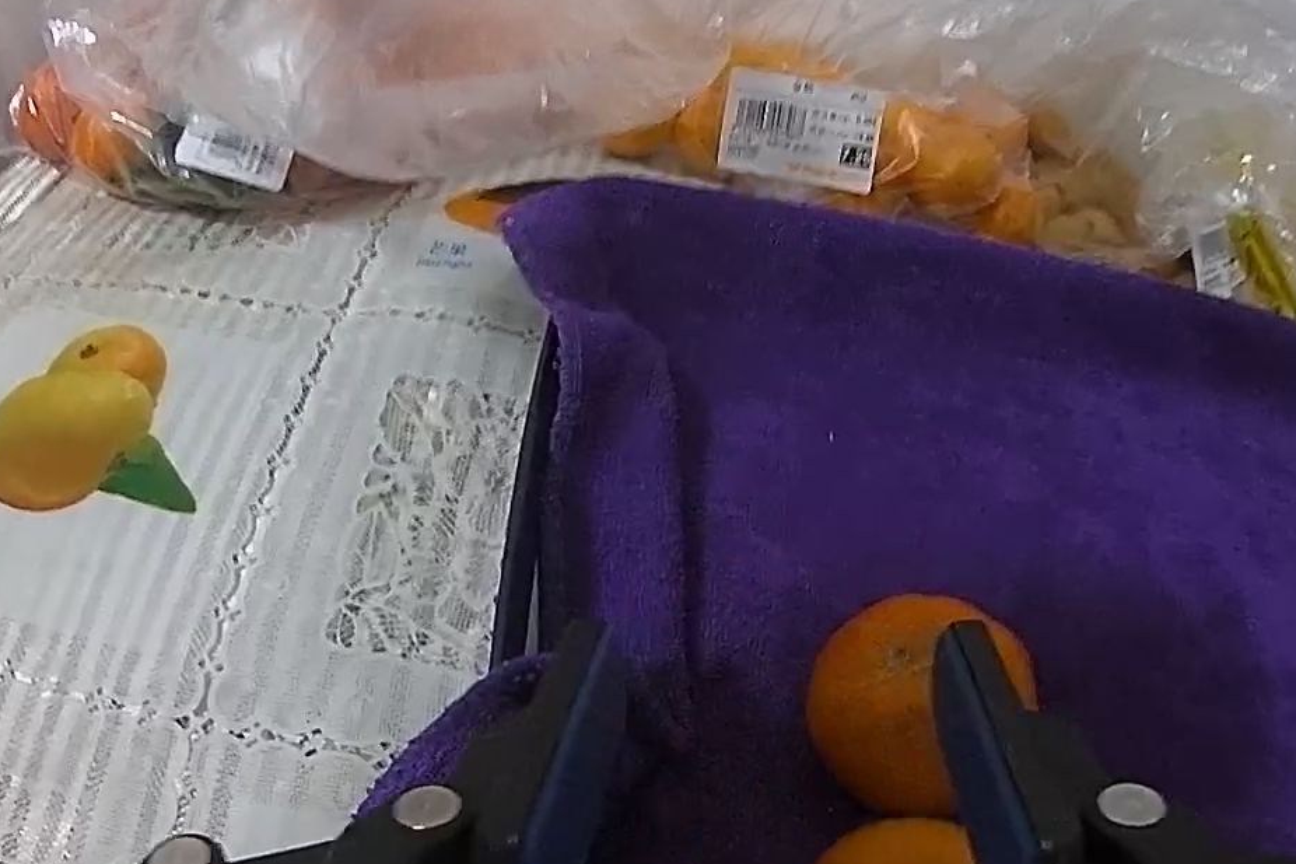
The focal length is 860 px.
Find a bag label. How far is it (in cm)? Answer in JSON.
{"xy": [804, 130], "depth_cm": 28.7}
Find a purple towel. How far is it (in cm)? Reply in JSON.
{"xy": [1230, 528], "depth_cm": 23.4}
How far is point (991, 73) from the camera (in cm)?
27.9
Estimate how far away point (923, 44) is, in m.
0.255
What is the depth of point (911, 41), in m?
0.255
